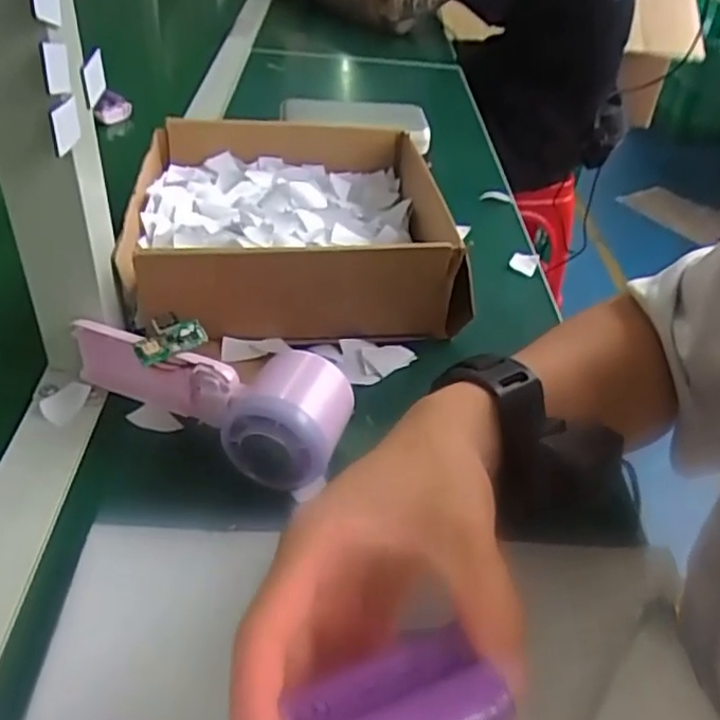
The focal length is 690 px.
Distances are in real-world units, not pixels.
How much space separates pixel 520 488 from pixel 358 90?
32.25 inches

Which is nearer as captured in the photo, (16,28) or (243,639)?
(243,639)

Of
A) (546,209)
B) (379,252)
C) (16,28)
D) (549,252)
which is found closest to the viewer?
(16,28)

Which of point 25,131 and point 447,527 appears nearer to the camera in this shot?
point 447,527

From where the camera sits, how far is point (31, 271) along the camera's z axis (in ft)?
1.249

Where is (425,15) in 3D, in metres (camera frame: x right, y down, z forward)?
(0.106, -0.561, 1.131)

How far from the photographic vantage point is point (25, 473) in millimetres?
367

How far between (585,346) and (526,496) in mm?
89

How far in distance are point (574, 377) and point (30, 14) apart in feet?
0.973

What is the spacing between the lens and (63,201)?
351 millimetres

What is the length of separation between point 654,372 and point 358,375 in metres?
0.172

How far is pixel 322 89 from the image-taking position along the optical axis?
0.999 meters

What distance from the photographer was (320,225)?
51.2cm

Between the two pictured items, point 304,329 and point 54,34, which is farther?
point 304,329

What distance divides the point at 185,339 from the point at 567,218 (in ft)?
4.257

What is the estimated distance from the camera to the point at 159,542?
0.323m

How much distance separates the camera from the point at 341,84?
38.82 inches

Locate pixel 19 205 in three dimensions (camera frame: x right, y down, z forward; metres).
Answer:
(-0.172, -0.078, 0.351)

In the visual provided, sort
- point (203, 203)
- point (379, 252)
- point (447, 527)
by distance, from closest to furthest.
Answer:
point (447, 527)
point (379, 252)
point (203, 203)

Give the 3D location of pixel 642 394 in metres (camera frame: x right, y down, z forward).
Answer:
(0.148, 0.018, 0.364)

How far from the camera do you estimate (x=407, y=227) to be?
0.547 m

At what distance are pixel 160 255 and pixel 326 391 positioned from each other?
0.414 ft

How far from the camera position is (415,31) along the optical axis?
45.96 inches
